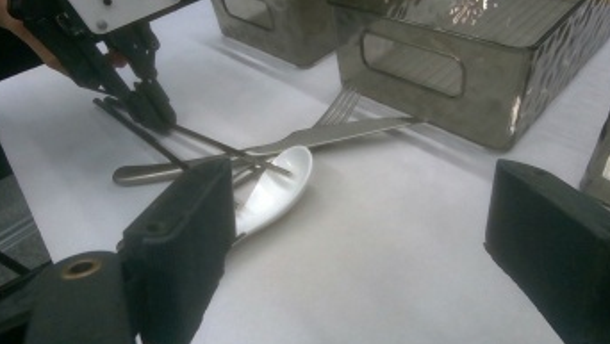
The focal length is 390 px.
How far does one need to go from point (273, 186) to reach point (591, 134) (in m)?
0.214

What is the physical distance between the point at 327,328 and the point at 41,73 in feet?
1.468

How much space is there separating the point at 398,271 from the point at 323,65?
0.746ft

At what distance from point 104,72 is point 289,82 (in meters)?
0.150

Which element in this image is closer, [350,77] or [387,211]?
[387,211]

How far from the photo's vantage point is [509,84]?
21.3 centimetres

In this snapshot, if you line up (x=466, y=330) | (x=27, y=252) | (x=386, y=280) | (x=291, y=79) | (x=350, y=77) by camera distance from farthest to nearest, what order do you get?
(x=27, y=252)
(x=291, y=79)
(x=350, y=77)
(x=386, y=280)
(x=466, y=330)

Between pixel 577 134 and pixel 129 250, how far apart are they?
0.924ft

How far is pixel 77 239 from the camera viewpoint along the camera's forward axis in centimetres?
26.2

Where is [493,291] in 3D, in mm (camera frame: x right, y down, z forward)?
(93, 59, 187)

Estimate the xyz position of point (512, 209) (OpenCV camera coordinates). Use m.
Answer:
(0.048, 0.009, 0.087)

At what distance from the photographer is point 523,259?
85 mm

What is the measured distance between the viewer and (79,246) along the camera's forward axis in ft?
0.842

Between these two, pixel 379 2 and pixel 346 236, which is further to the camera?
pixel 379 2

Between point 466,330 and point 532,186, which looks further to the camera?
point 466,330

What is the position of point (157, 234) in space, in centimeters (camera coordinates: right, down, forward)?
(-2.4, 1.0, 6.7)

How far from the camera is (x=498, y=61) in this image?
0.207 m

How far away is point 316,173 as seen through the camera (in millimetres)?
266

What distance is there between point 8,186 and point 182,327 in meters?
1.609

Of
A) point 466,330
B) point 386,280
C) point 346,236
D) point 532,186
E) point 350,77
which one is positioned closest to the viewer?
point 532,186

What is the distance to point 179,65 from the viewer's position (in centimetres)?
41.5

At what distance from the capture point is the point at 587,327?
6.9 centimetres

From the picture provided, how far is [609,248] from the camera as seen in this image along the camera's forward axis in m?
0.063
